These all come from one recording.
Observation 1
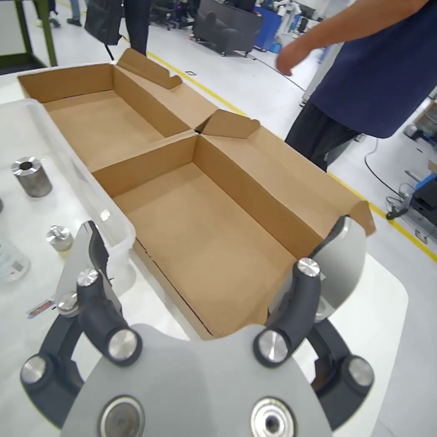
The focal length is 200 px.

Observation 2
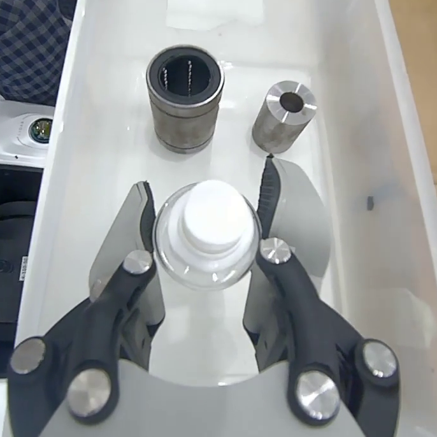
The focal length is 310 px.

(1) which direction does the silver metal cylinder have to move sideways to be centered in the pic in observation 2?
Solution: left
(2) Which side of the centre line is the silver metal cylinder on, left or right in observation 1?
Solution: left
